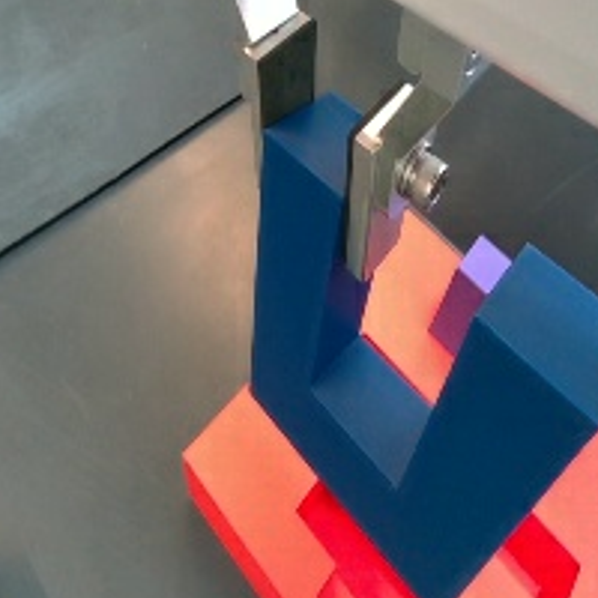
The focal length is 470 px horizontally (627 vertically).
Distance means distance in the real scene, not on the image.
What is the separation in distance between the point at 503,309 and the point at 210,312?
0.296 metres

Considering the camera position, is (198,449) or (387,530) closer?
(387,530)

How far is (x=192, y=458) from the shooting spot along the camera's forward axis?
0.882 ft

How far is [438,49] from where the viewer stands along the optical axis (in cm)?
10.0

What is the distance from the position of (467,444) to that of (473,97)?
0.336m

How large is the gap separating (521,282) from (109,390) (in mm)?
301

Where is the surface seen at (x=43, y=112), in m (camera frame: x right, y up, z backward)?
(-0.215, 0.118, -0.391)

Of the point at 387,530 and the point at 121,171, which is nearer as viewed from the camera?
the point at 387,530

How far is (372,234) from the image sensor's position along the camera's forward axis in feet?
0.409

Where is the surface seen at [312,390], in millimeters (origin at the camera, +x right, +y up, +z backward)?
(5, -25, -168)

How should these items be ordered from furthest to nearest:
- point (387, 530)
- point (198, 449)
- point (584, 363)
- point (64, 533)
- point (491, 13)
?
point (64, 533) → point (198, 449) → point (387, 530) → point (584, 363) → point (491, 13)

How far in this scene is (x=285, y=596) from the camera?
0.794 feet

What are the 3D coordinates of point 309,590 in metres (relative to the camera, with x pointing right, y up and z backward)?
(0.006, -0.116, -0.245)

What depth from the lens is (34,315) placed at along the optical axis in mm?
358

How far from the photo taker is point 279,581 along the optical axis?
0.245 meters

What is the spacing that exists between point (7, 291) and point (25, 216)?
0.050 metres

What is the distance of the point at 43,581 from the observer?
0.279 m

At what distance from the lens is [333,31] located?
46.5 centimetres

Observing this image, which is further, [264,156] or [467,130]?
[467,130]

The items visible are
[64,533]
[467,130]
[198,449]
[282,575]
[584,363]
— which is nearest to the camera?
[584,363]

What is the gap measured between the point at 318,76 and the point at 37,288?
31.1cm

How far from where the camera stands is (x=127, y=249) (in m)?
0.397

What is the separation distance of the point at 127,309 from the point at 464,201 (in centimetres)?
30.6
